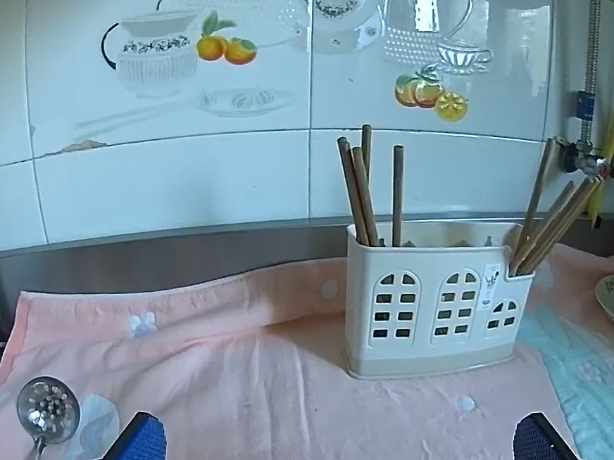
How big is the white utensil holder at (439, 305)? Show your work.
Real size ≈ 15.8 cm
Opposite edges: (437, 222), (440, 374)
Apparent size = √((440 - 437)² + (374 - 222)²) = 152 px
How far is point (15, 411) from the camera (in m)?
0.309
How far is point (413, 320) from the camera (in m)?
0.408
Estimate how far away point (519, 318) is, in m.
0.444
